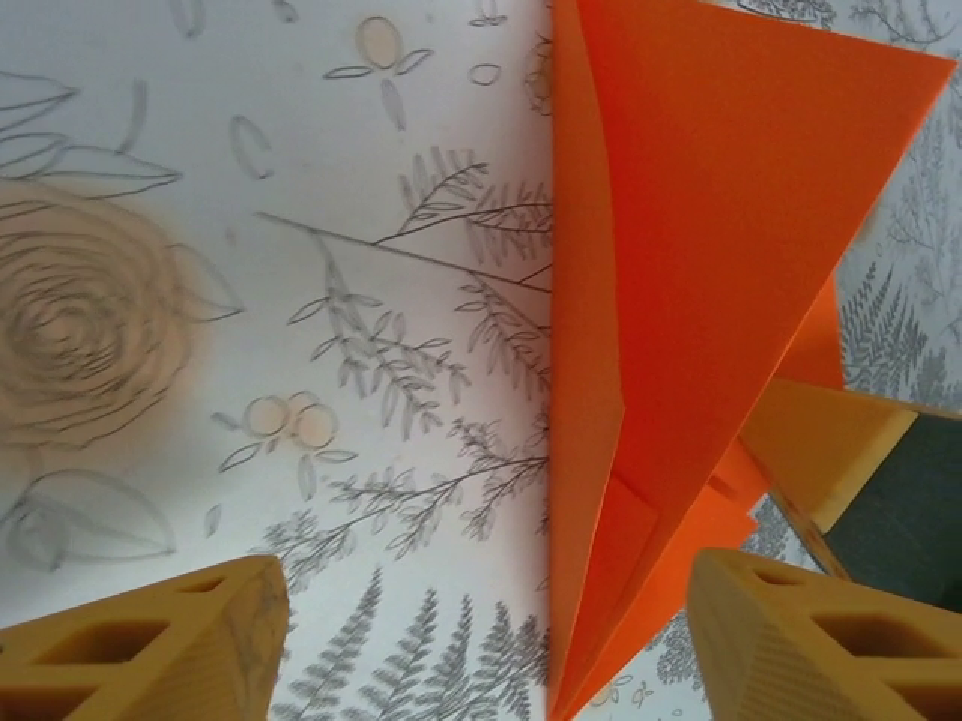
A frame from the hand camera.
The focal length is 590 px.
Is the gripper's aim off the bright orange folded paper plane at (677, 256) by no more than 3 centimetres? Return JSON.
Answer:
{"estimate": false}
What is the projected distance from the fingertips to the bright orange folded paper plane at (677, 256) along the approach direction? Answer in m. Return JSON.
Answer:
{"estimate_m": 0.047}
